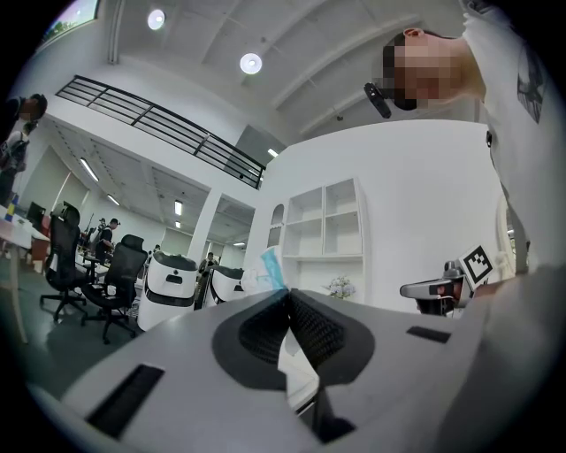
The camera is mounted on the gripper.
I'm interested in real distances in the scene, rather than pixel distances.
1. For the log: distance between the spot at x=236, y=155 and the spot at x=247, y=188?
roughly 1.06 meters
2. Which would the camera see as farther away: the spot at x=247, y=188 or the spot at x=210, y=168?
the spot at x=247, y=188
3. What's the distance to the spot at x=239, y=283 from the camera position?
roughly 1.55 meters
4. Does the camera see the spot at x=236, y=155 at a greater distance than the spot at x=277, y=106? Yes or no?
no
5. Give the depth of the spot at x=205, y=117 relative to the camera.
roughly 2.47 meters
